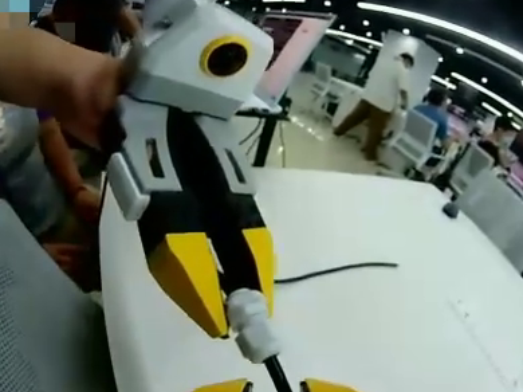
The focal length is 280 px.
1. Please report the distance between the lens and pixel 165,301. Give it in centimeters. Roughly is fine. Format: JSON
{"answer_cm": 31}
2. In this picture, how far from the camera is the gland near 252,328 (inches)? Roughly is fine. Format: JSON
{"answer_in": 4}
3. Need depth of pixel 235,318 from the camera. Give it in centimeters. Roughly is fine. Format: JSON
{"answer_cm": 11}
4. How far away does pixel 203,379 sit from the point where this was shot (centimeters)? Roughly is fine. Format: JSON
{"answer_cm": 24}
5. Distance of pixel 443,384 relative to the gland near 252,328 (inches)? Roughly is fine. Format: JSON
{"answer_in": 15}
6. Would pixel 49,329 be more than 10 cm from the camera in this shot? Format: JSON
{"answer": true}
